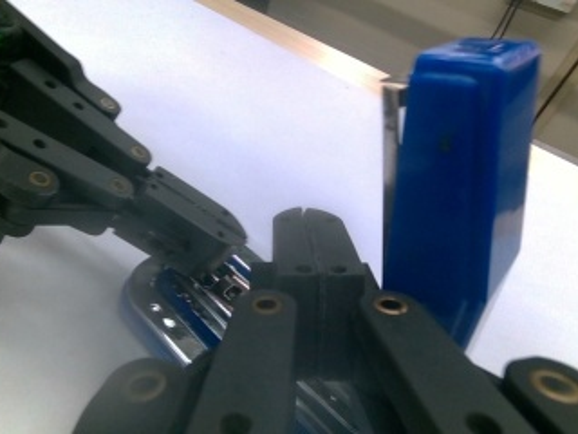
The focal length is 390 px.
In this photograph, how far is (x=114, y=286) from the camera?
161mm

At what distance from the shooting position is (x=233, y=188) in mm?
217

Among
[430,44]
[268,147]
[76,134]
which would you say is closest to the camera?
[76,134]

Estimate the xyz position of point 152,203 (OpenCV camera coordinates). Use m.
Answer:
(-0.043, -0.004, 0.121)

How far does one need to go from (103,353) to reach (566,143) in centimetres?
145.8

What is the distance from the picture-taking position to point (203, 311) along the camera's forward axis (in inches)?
5.51

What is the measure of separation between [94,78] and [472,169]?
0.904 ft

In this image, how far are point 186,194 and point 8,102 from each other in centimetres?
6.2

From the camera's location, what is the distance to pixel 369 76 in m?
0.403

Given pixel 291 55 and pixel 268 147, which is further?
pixel 291 55

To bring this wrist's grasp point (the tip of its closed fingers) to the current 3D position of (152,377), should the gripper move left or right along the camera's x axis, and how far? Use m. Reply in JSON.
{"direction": "left", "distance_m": 0.021}

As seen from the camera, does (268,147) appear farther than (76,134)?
Yes

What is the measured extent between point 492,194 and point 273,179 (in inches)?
6.66

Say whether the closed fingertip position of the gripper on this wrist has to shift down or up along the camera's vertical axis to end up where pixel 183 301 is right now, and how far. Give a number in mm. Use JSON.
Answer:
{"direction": "down", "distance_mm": 24}

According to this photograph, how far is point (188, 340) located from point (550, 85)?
4.530 ft

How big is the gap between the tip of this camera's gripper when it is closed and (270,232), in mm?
90

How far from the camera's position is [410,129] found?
6.9 centimetres

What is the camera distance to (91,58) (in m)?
0.286

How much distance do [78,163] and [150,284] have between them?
0.184 ft

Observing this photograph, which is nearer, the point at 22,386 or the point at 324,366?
the point at 324,366

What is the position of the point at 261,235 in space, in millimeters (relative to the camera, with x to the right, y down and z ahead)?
(-14, 10, 198)

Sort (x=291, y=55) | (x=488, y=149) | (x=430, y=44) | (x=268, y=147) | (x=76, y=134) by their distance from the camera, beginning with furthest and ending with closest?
1. (x=430, y=44)
2. (x=291, y=55)
3. (x=268, y=147)
4. (x=76, y=134)
5. (x=488, y=149)

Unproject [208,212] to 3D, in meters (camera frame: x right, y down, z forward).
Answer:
(-0.028, -0.002, 0.135)

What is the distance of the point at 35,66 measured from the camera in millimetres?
121

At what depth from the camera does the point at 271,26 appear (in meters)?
0.444

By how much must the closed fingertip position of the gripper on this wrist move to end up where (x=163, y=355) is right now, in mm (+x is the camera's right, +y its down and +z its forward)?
(-47, 42, 23)

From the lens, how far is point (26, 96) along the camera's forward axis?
0.117m
